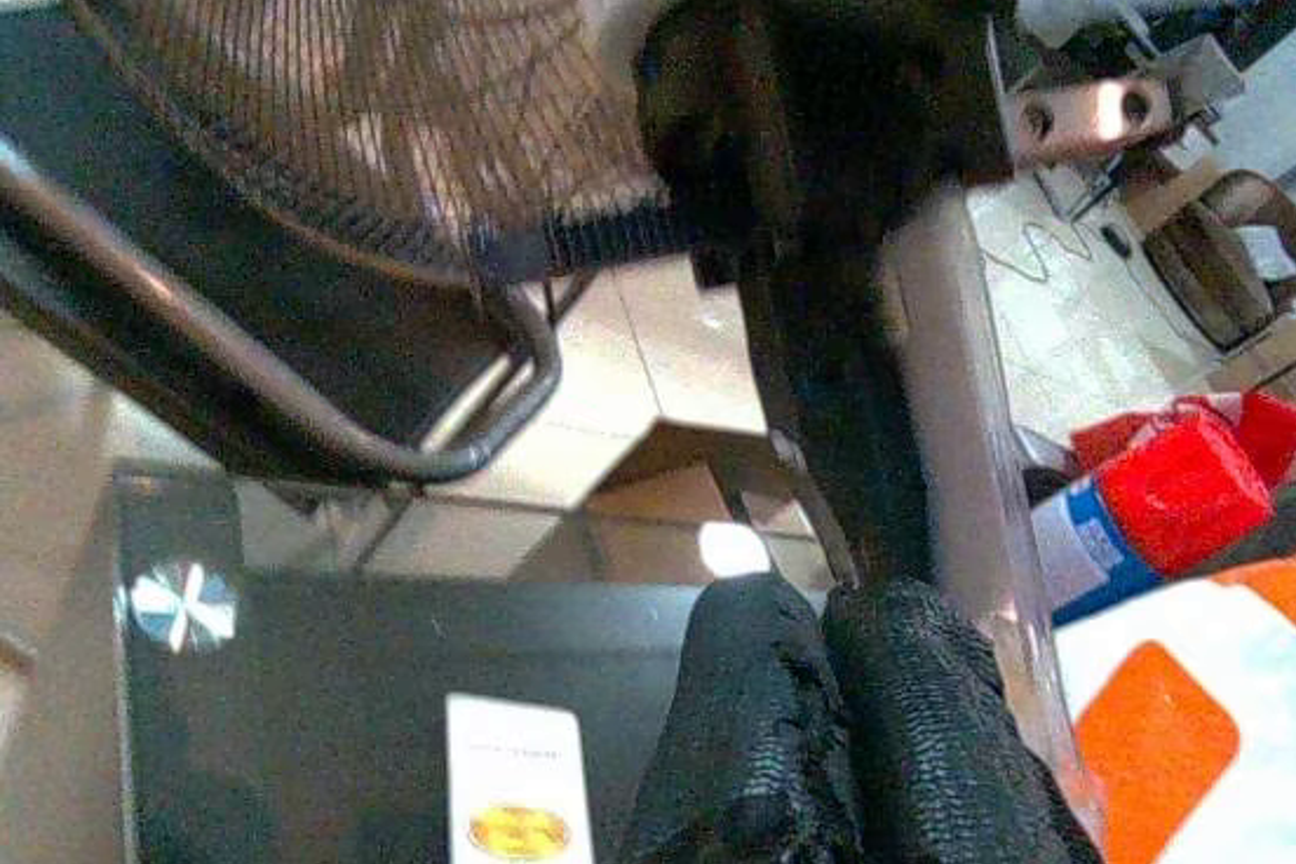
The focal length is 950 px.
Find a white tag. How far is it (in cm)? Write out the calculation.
Location: (520, 813)
Endpoints: (448, 819), (587, 814)
Size in the image = sqrt((587 - 448)^2 + (819 - 814)^2) = 139 px
True size ≈ 4.6 cm
Depth = focal length * true size / size in the image = 950 * 4.6 / 139 = 31.4 cm
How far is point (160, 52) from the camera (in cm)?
48.6
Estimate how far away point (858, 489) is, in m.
0.159
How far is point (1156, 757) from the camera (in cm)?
28.8
